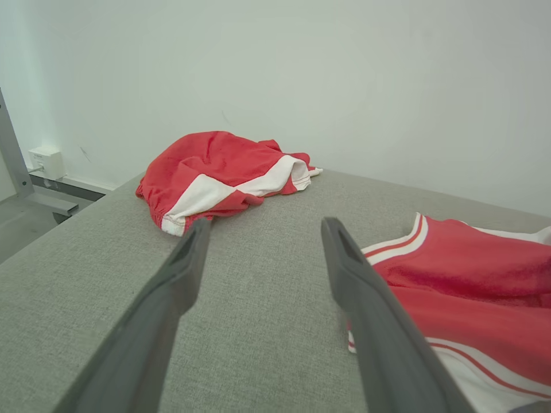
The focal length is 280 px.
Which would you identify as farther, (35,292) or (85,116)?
(85,116)

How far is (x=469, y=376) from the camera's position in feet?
0.60

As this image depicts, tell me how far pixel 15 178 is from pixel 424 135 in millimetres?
1053

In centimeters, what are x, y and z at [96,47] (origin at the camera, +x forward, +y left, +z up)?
(69.0, 45.6, 40.6)

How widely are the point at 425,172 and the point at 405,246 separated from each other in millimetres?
466

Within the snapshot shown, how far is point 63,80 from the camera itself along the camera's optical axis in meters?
0.74

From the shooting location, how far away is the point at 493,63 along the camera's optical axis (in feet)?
1.77

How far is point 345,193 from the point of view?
0.41 meters

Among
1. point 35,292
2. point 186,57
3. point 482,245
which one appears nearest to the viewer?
point 35,292

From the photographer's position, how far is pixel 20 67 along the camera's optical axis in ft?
2.48

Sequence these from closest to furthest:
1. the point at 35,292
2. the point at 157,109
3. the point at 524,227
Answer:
the point at 35,292, the point at 524,227, the point at 157,109

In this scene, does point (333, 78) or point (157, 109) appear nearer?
point (333, 78)

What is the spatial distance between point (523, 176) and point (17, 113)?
1374mm

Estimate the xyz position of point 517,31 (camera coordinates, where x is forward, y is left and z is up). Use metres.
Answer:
(0.513, -0.440, 0.319)

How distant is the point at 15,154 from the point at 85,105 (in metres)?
0.23

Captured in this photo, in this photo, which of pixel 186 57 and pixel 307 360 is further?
pixel 186 57

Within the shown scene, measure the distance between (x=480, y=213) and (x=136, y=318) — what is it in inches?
19.35

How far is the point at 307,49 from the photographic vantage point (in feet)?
1.96

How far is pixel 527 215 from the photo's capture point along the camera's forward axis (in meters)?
0.45

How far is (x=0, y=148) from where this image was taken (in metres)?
0.69

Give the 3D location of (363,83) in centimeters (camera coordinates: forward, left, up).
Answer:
(60.1, -18.5, 25.8)

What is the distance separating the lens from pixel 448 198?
46.0cm

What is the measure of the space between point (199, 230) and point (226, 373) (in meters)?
0.14
